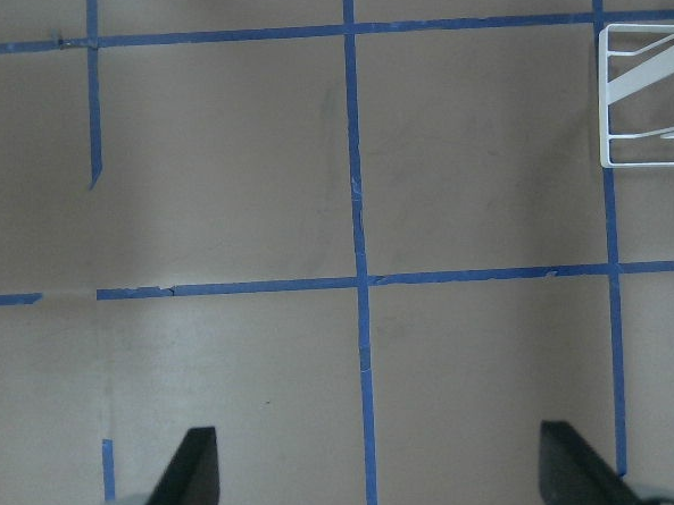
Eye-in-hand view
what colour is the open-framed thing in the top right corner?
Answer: white
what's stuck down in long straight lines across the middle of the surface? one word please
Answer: tape
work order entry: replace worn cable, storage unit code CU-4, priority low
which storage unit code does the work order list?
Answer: cu-4
Depth to the rack located at (651, 99), please. Answer in meters. Roughly is fine.
Answer: 0.49 meters
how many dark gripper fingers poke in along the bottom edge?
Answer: there are two of them.
